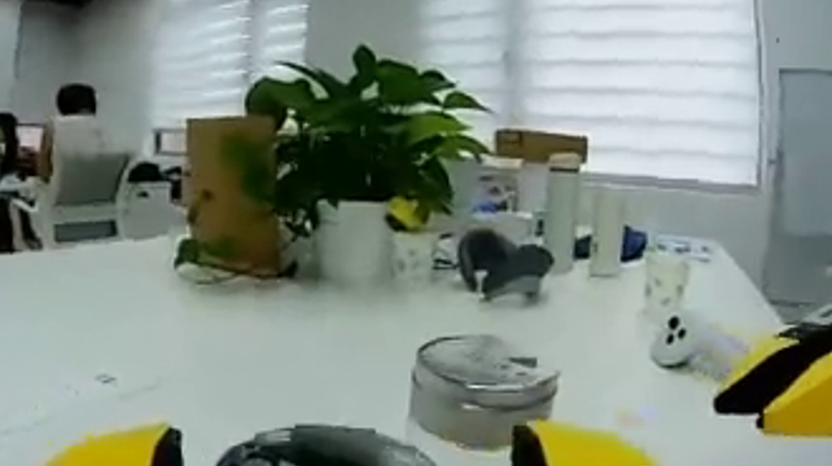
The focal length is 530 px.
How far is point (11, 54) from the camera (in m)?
4.187
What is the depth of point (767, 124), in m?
1.659
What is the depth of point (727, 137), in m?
1.785
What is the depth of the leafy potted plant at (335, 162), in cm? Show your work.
Physical size ≈ 30.6 cm
Edges: (282, 221), (420, 71)
Size in pixels = √((420 - 282)² + (221 - 71)²) = 204 px
Distance from the camera = focal length · physical size / size in pixels = 530 · 30.6 / 204 = 79.5 cm
